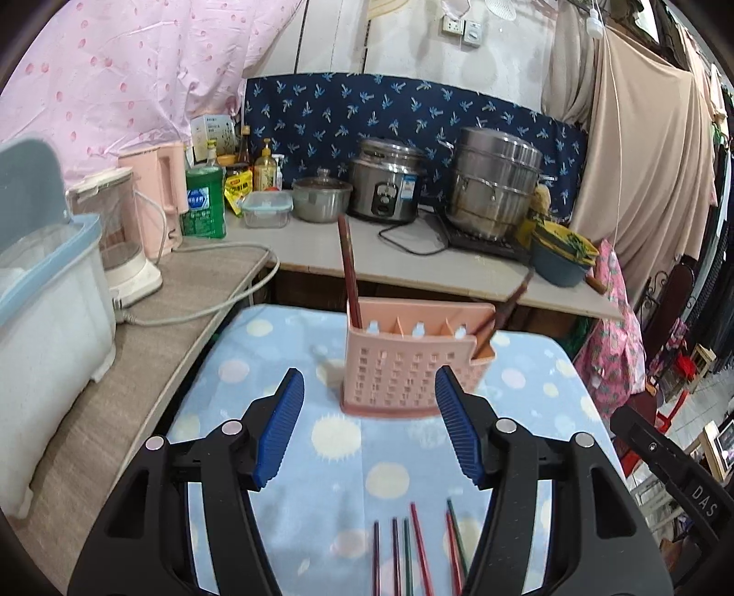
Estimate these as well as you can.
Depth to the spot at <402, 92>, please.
84.5 centimeters
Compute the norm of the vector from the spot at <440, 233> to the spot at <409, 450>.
74.8 centimeters
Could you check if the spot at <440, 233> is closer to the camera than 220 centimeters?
yes
